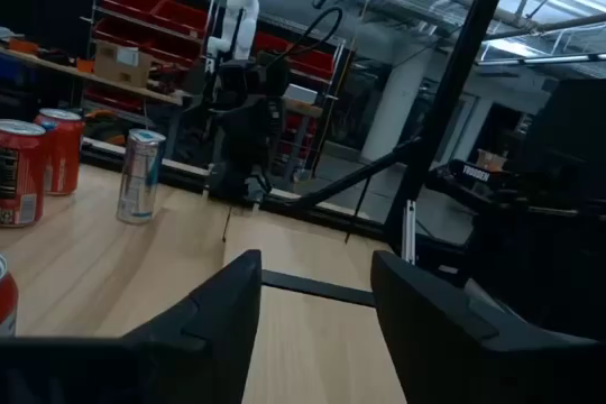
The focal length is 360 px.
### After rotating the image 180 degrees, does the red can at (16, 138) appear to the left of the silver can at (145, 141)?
No.

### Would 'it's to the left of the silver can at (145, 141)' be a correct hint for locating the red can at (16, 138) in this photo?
Yes.

